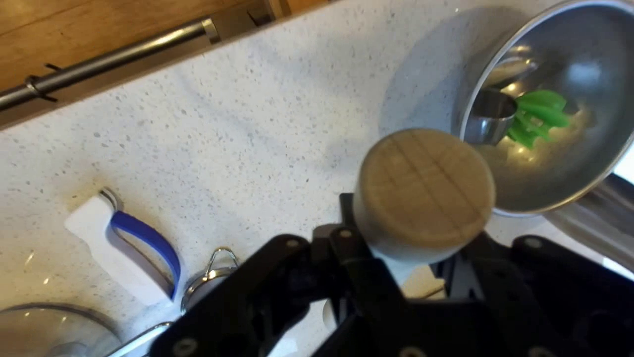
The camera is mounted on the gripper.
- What's the straight distance from the rolling pin at 425,191 over to the spot at 426,250, in inches? Return JSON.
- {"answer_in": 0.7}
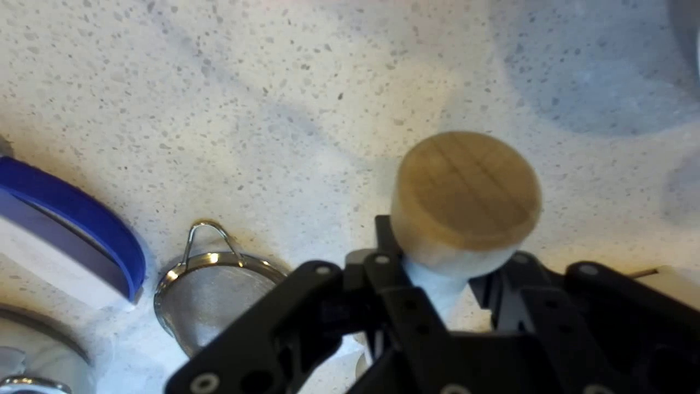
- What's the straight distance from the spot at 512,243 over to the rolling pin at 468,197, in inches? Return JSON.
- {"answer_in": 0.6}
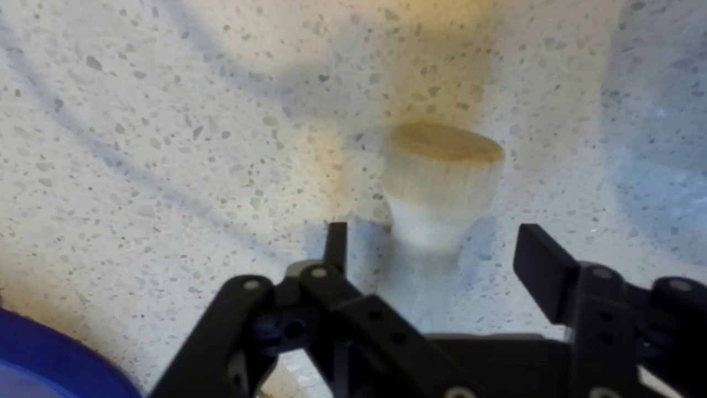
- What's the straight distance from the rolling pin at 441,187 over to the spot at 44,323, in inches? Return JSON.
- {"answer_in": 7.1}
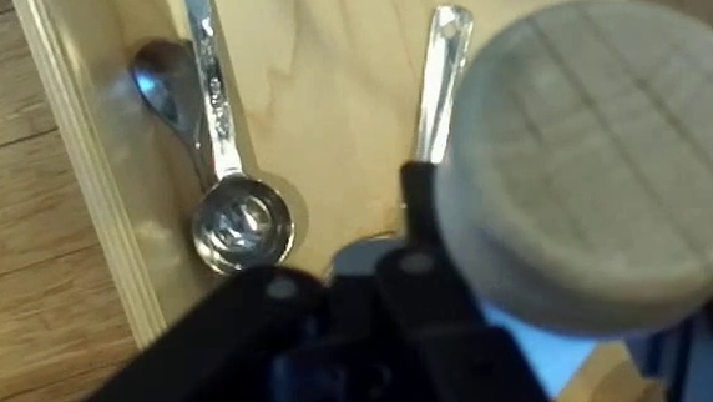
- What's the straight distance from the spot at 527,59 over to the measuring spoon at 242,221, in inches? Return JSON.
- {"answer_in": 11.1}
